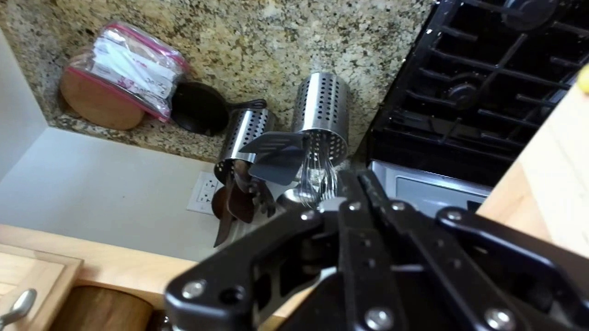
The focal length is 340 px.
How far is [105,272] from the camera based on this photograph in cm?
36.3

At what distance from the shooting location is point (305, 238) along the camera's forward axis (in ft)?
0.386

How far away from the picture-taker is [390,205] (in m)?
0.132

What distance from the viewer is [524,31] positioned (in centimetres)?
60.7

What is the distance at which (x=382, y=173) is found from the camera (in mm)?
739

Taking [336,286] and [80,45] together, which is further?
[80,45]

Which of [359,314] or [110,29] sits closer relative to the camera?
[359,314]

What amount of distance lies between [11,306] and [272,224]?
1.092 ft

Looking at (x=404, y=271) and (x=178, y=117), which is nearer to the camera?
(x=404, y=271)

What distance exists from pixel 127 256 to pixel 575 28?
2.586 feet

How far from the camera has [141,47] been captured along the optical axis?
69.1 cm

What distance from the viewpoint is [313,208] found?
68.8 centimetres

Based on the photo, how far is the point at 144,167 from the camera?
0.809m

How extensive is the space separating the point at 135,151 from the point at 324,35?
528 millimetres

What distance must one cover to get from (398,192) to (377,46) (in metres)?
0.304

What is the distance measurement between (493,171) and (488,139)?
3.62 inches

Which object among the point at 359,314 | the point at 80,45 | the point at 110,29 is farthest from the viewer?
the point at 80,45

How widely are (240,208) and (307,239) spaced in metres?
0.546

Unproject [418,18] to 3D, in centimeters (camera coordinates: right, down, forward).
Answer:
(22.3, -27.2, 62.0)

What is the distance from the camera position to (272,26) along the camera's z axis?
0.666 m

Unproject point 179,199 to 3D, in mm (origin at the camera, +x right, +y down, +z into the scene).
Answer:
(-268, 76, 775)

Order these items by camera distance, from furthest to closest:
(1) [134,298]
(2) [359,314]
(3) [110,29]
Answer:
(3) [110,29] → (1) [134,298] → (2) [359,314]

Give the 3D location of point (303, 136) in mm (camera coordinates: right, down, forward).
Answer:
(13, -55, 614)
